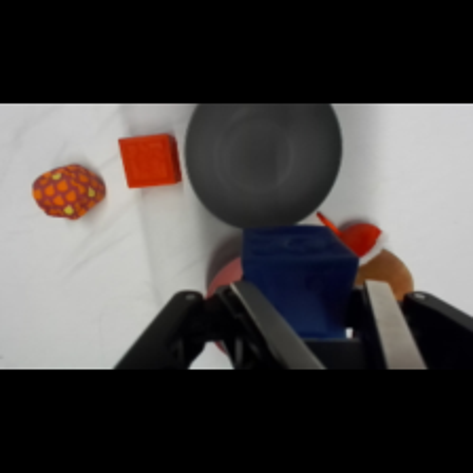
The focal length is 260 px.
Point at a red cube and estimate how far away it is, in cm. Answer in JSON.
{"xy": [148, 161], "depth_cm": 28.6}
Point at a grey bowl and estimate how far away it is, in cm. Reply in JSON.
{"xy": [250, 165], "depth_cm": 33.4}
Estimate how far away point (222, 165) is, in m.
0.330
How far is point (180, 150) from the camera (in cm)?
32.8
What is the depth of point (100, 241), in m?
0.356
